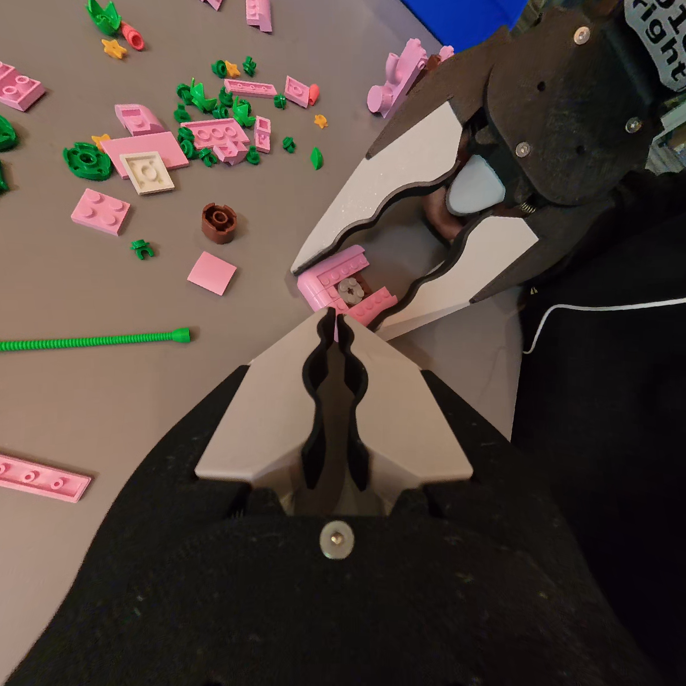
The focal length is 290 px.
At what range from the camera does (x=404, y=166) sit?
131 millimetres

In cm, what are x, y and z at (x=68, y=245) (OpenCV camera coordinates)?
(-11.2, -4.0, 11.8)

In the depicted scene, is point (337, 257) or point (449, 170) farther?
point (337, 257)

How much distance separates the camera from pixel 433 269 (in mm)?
211

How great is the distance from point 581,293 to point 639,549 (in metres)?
0.164

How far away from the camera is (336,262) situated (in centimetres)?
16.7

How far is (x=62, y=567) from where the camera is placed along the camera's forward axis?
0.309 feet

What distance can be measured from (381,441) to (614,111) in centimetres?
16.1

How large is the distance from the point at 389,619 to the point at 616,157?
0.580 feet

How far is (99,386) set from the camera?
0.111 metres

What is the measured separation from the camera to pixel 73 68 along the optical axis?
137 mm

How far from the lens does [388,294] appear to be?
0.582 feet

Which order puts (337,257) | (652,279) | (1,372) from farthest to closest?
1. (652,279)
2. (337,257)
3. (1,372)

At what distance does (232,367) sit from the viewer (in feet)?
0.440

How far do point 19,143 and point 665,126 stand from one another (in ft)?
13.709

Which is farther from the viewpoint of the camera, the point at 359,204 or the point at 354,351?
the point at 359,204

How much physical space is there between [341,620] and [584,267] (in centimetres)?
28.8

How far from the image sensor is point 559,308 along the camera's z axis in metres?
0.230

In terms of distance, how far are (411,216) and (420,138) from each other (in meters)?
0.093

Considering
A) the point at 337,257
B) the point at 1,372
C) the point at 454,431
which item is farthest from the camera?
the point at 337,257

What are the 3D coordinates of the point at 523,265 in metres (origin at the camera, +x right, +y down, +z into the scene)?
(0.085, -0.037, 0.137)

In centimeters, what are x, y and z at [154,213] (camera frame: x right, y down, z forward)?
(-8.9, -6.1, 13.7)

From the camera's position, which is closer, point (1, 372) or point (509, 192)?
point (1, 372)
